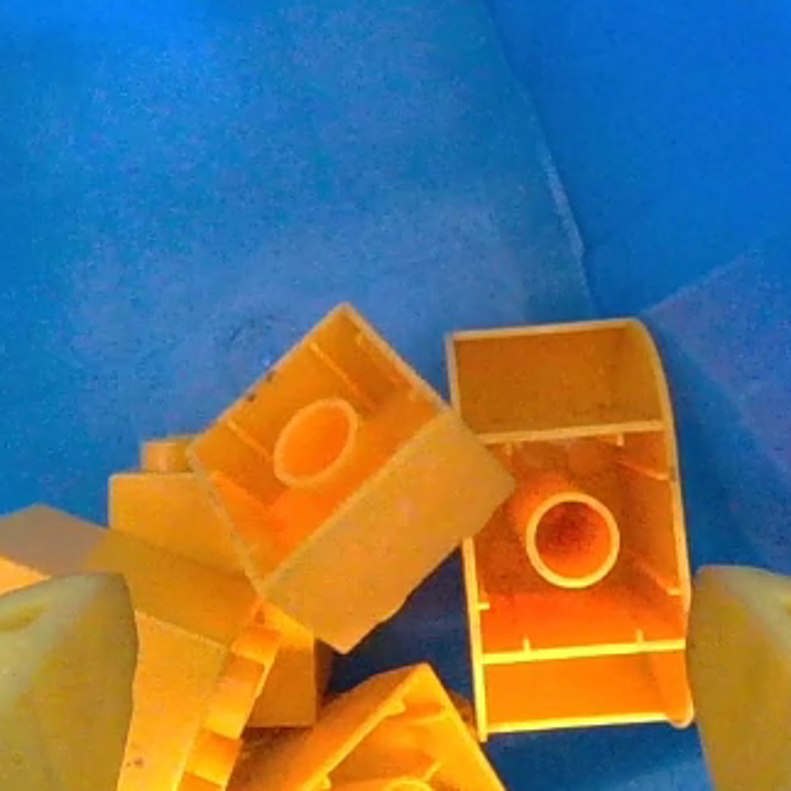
Query: Would a 21 centimeters advance of the TCP along its approach vector fall short of the blue bin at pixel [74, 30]?
Result: No.
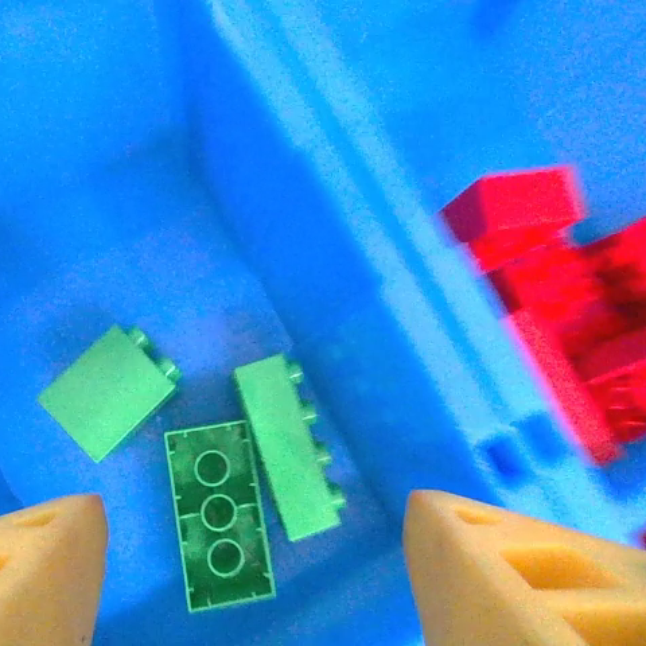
Query: Would a 4.5 centimeters advance of the TCP along its approach vector fall short of the green lego at pixel [210, 458]?
Result: Yes.
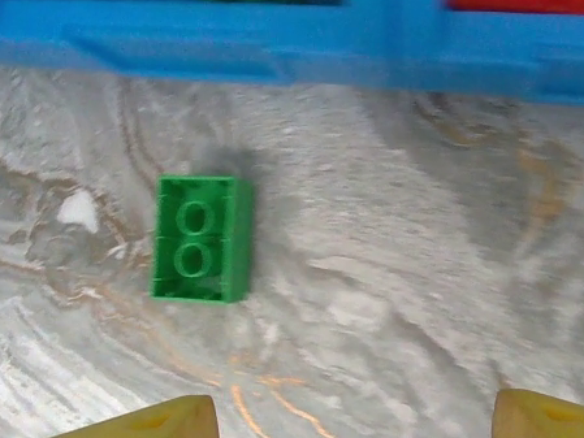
Query: Would a 20 centimeters advance of the TCP along its approach vector fall short of the green lego at pixel [206, 212]?
Result: No.
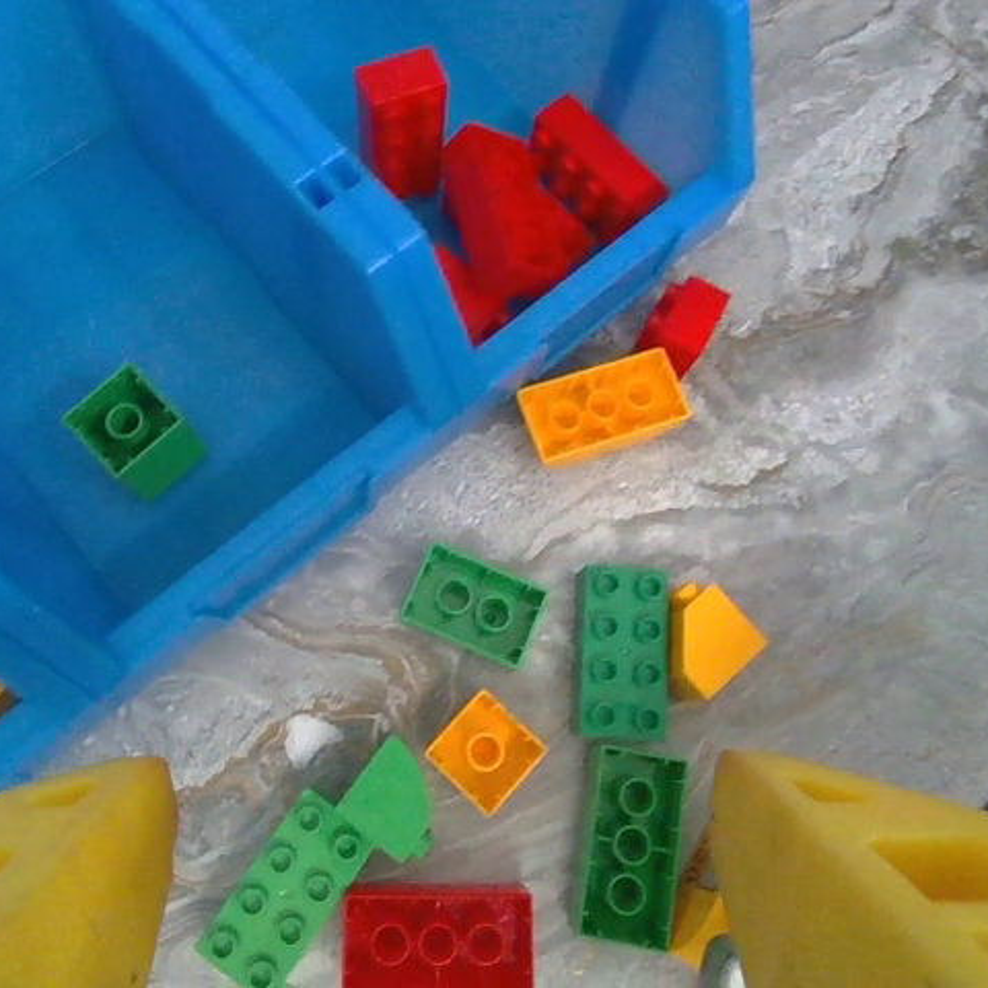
Query: Would a 43 centimeters advance of the TCP along its approach vector fall short of the blue bin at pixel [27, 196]?
Result: No.
